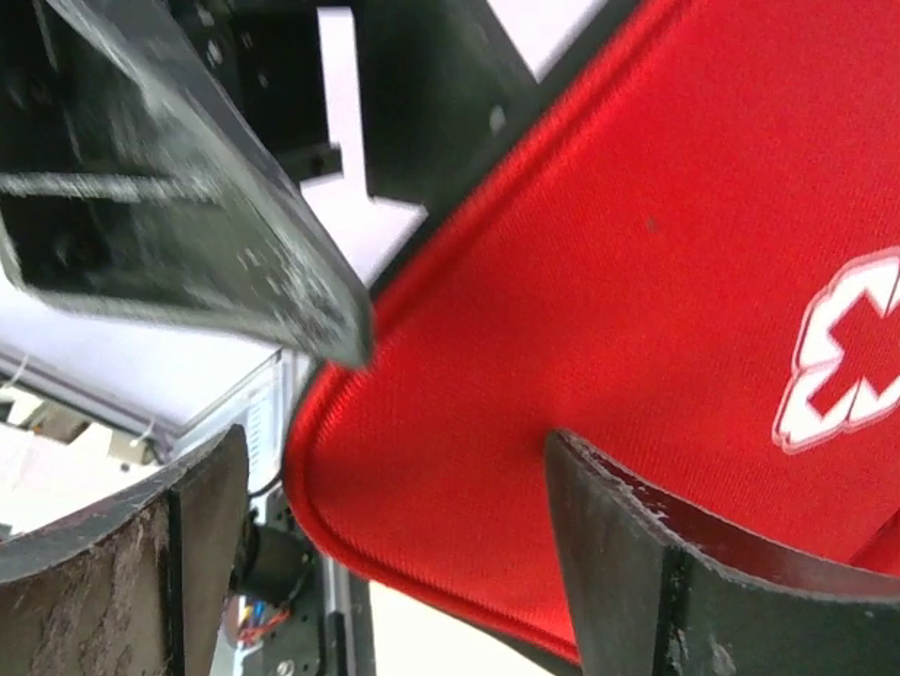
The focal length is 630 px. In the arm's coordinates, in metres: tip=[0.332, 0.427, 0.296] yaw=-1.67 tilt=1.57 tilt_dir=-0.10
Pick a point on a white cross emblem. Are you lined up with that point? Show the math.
White cross emblem: at (873, 343)
Spot straight below the gripper: (395, 441)
Offset right in the picture ≈ 0.100 m
Offset up in the picture ≈ 0.024 m
Picture right, in the arm's axes = (cos(yaw), sin(yaw)) = (cos(-1.67), sin(-1.67)) = (-0.099, -0.995)
Picture up, in the arm's axes = (-sin(yaw), cos(yaw)) = (0.995, -0.099)
Move = offset right × picture right + offset up × picture up = 0.100 × (-0.099, -0.995) + 0.024 × (0.995, -0.099) = (0.014, -0.102) m
Goal = tip + move = (0.332, 0.427) + (0.014, -0.102) = (0.346, 0.325) m
Length of the move = √(0.014² + (-0.102)²) = 0.103 m
Lined up (within 0.02 m)? 0.103 ≥ 0.02, so no
